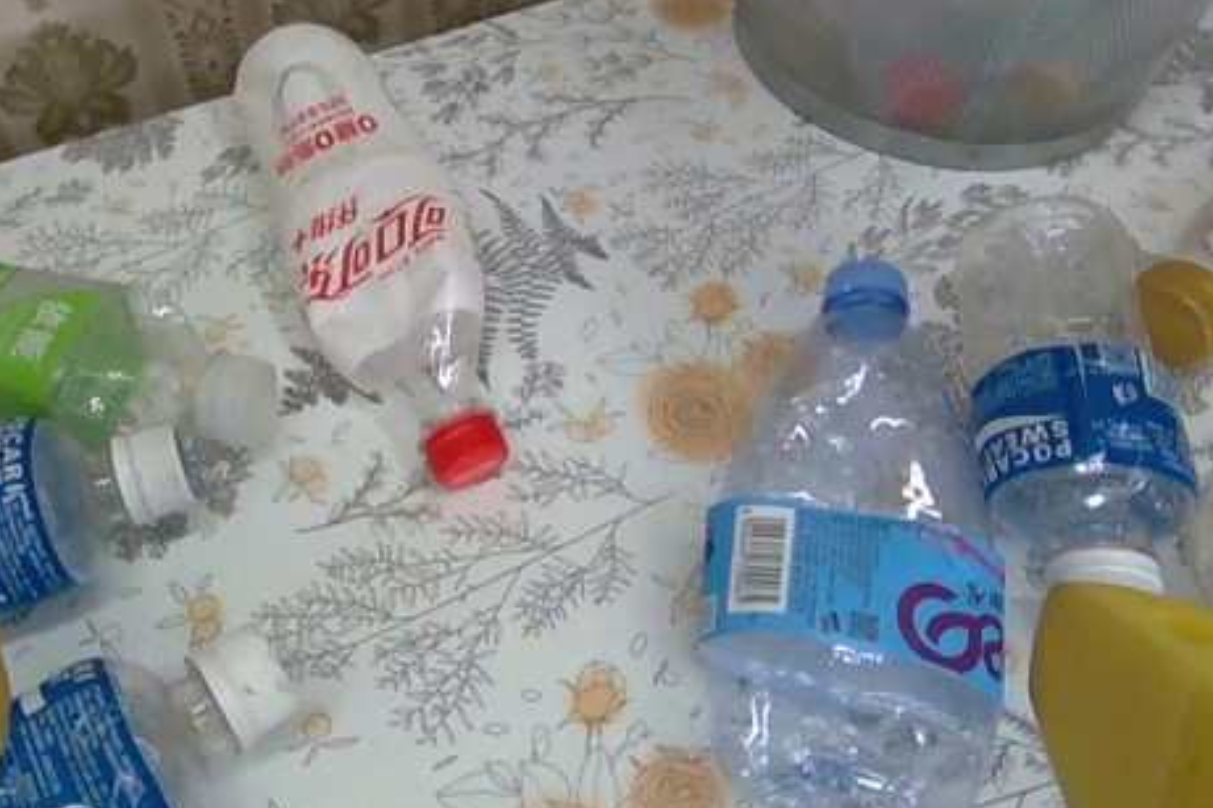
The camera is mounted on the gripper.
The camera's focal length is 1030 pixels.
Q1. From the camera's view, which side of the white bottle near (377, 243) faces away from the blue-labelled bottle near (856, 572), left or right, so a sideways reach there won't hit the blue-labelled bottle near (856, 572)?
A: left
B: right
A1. A

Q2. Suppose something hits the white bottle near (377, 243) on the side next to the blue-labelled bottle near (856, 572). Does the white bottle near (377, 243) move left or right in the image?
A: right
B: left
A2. B

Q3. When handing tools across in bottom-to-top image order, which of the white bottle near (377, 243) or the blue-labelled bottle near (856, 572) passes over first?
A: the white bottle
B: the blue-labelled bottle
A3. B

